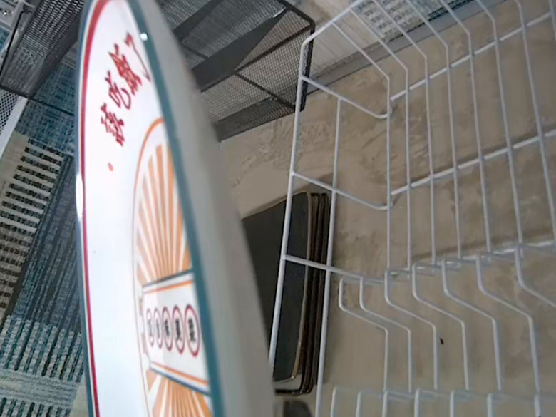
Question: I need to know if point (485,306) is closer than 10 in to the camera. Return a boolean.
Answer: false

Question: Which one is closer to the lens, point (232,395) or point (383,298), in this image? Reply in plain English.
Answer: Point (232,395), I think.

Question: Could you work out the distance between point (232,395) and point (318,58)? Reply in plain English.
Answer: I get 26.0 in.

